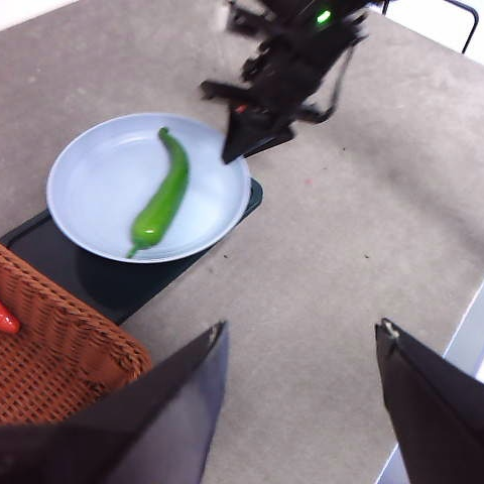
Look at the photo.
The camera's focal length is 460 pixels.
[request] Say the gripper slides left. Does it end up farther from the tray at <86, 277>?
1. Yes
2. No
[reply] 2
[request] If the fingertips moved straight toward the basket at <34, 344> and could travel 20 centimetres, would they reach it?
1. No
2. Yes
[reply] 1
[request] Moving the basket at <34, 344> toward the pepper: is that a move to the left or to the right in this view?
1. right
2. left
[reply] 1
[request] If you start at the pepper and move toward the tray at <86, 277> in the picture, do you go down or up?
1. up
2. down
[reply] 2
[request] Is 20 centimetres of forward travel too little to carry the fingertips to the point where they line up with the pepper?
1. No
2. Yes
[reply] 2
